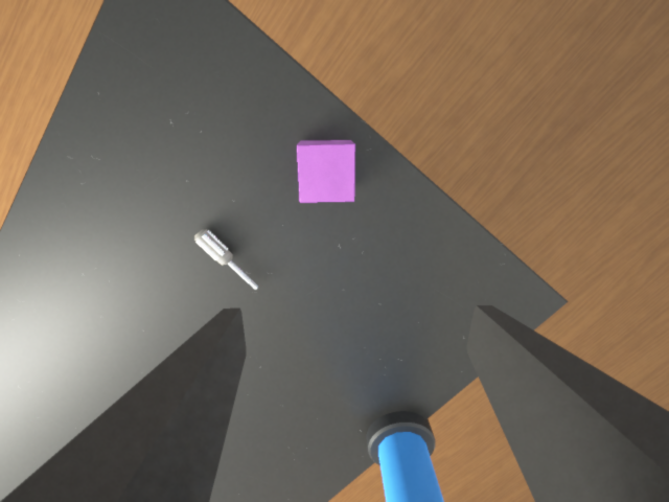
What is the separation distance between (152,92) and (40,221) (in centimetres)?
17.4

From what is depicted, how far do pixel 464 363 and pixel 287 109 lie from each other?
1.155 feet

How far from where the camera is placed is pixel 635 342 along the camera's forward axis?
1162mm

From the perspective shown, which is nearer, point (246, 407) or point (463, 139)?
point (246, 407)

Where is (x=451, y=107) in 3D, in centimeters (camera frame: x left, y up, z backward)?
(-30.2, 37.2, -85.0)

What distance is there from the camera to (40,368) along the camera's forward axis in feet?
1.278

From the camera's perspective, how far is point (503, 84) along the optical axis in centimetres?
83.3

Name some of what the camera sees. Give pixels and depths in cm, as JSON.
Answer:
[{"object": "cube", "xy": [326, 170], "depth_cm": 26.6}, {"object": "screwdriver", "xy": [220, 252], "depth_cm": 32.3}]

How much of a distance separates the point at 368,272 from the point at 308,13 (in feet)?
2.342

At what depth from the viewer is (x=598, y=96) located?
851 mm

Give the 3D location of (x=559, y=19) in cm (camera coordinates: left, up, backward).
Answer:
(-53.8, 55.3, -78.3)

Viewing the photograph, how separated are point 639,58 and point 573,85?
0.162m

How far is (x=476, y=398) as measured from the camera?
4.077 ft

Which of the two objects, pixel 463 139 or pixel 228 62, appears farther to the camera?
pixel 463 139

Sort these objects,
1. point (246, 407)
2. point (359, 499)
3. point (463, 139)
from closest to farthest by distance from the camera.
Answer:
point (246, 407) → point (463, 139) → point (359, 499)

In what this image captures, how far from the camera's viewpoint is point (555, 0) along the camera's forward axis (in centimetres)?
76.9

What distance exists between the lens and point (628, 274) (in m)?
1.056

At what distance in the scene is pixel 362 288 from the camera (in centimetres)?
36.1
